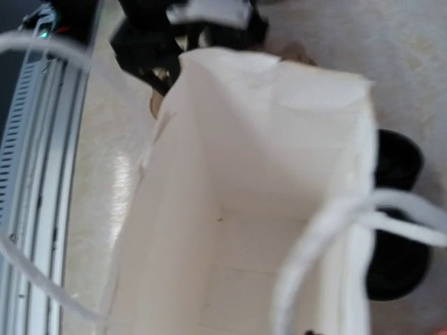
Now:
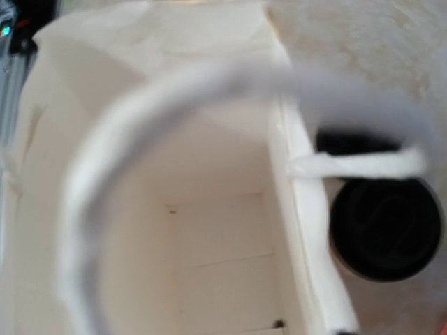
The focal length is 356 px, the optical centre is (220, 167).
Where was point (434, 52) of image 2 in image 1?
[440, 97]
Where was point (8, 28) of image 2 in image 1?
[46, 31]
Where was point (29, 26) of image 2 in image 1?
[67, 33]
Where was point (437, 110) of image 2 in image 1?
[438, 150]
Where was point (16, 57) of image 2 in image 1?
[54, 60]
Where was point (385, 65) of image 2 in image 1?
[395, 105]
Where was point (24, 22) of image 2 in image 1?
[63, 29]
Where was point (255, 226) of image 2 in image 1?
[266, 239]
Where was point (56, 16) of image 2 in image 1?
[95, 26]
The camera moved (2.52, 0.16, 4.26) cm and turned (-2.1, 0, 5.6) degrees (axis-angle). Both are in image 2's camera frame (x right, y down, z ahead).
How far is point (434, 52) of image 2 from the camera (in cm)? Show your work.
Match in image 1: (440, 97)
Lens distortion: too large to triangulate
Depth ~ 43.1 cm
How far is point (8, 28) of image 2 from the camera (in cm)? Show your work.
Match in image 1: (46, 31)
Lens distortion: too large to triangulate
Depth ~ 53.8 cm
